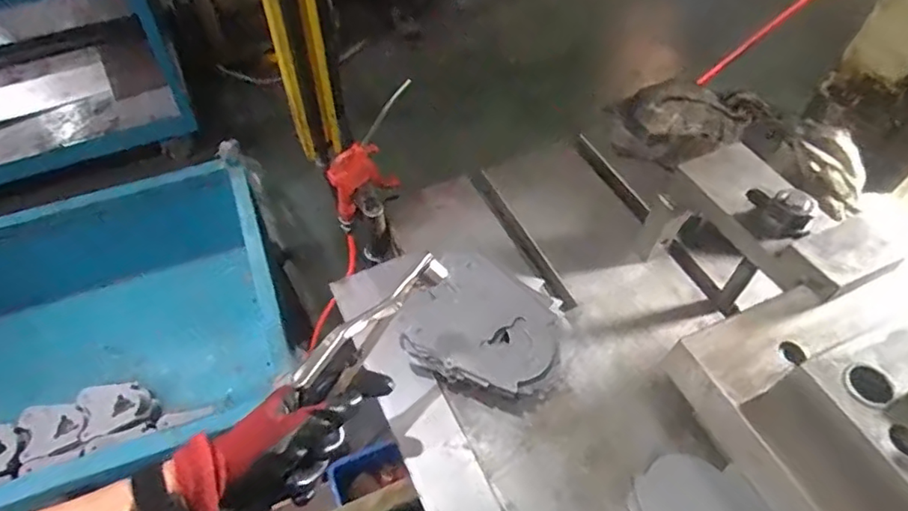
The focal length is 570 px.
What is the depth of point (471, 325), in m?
0.590
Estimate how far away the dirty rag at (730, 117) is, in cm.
73.5
